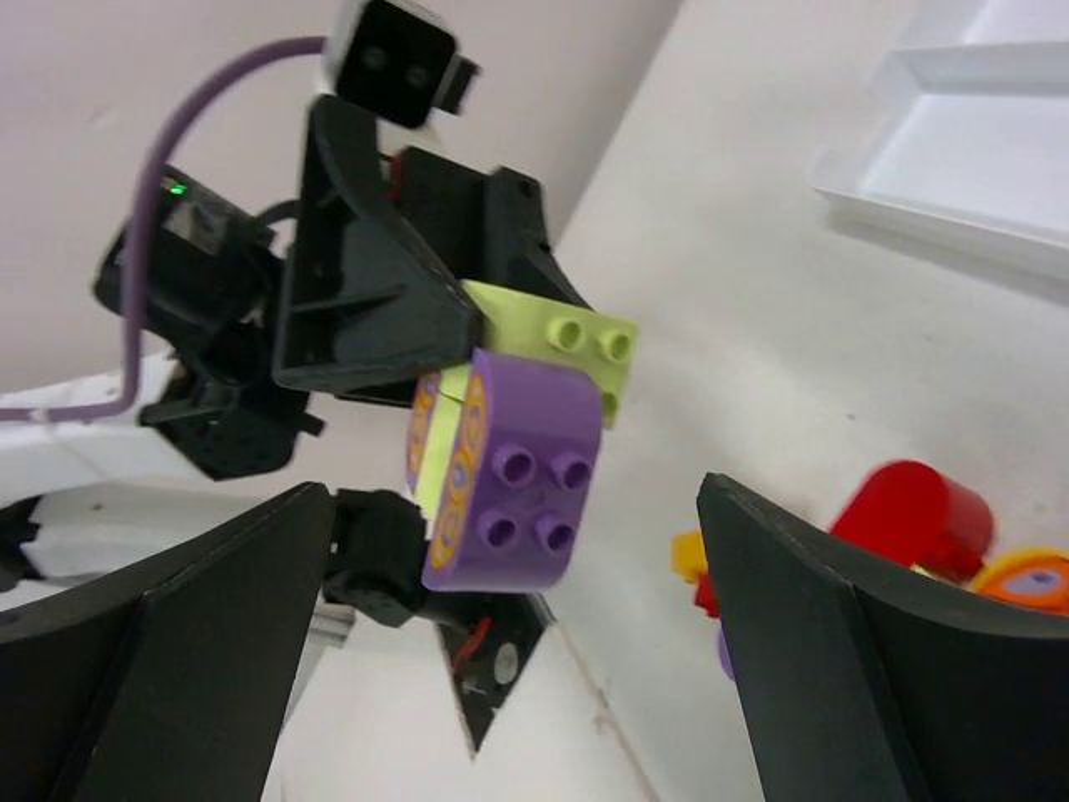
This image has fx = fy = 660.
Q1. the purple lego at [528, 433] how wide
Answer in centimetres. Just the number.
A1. 3.5

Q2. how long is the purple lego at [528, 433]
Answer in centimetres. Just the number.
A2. 5.8

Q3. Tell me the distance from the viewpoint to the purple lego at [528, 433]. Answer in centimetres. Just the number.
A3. 15.5

